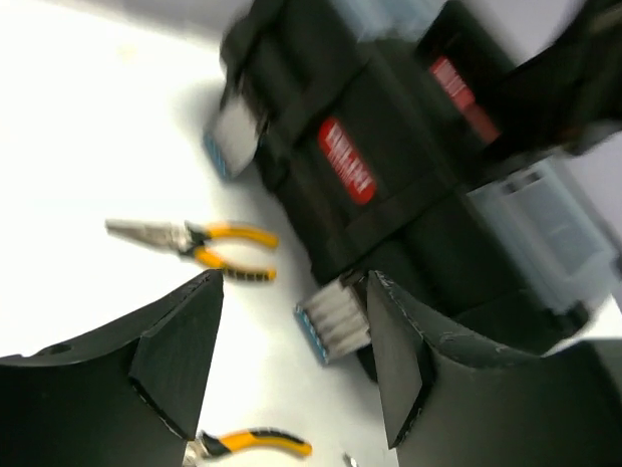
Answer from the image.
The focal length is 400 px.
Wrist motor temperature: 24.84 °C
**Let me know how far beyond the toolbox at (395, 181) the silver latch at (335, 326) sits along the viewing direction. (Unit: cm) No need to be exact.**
6 cm.

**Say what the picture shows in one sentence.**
A black toolbox with a red label sits on a white surface beside yellow-handled pliers, seen between two dark gripper fingers.

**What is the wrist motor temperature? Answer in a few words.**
24.84 °C

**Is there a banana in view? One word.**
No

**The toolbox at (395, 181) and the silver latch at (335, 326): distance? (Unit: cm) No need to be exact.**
15 cm.

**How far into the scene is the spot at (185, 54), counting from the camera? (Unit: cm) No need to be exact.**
50 cm.

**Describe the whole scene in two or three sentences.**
A black toolbox with light grey latches and a red label lies at an angle across a white surface. A pair of pliers with yellow and black handles is next to it, and another tool with similar handles is partly visible at the bottom. Two dark gripper fingers reach in from the lower corners.

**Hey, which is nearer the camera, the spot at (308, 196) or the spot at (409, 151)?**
The spot at (409, 151).

